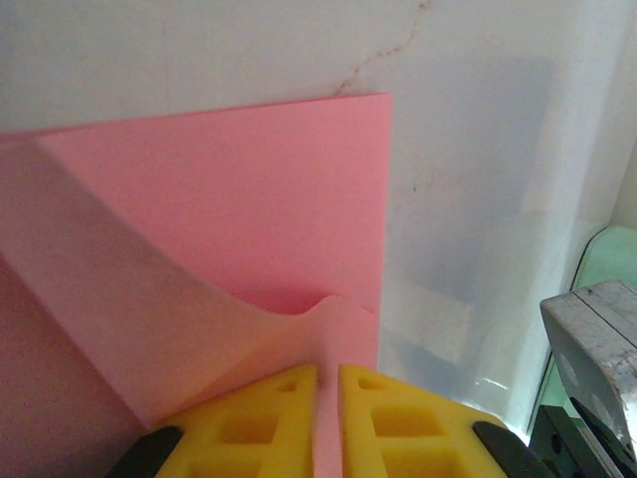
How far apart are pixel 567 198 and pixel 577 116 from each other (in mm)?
63

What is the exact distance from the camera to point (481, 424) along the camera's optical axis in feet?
0.204

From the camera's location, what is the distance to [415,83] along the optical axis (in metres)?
0.095

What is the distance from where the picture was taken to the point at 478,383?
22.0 cm

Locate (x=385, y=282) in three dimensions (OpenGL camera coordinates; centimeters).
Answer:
(1.9, -1.2, -11.0)

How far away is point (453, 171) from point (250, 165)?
0.263 ft

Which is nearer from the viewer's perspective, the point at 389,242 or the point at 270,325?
the point at 270,325

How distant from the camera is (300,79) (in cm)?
6.9

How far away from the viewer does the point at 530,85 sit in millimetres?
153

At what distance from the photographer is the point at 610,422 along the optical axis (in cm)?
10.6

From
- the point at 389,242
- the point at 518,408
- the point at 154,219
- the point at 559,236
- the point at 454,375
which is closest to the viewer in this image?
the point at 154,219

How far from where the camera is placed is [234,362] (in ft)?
0.243

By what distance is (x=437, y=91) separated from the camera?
103mm

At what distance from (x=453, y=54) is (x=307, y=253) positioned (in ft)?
0.227

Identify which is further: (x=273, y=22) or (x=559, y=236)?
(x=559, y=236)

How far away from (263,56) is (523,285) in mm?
224

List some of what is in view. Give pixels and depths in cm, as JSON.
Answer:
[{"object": "thin pink-red paper sheet", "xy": [229, 189], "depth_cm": 6.3}]

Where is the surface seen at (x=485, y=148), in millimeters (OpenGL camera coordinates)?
(59, 32, -137)
